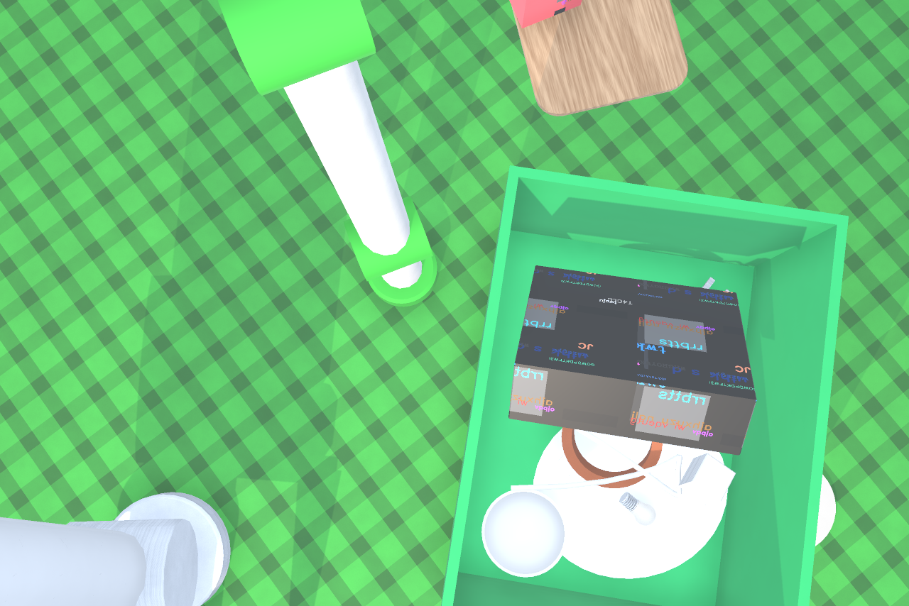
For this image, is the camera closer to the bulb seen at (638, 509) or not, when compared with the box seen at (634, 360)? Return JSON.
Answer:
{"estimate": false}
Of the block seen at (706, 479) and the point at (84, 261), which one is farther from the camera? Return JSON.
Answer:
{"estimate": "point at (84, 261)"}
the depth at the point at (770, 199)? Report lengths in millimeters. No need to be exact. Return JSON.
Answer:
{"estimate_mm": 978}
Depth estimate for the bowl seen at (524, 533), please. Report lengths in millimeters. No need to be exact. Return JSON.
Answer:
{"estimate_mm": 874}
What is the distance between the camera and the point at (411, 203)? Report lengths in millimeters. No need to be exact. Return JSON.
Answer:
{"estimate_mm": 762}
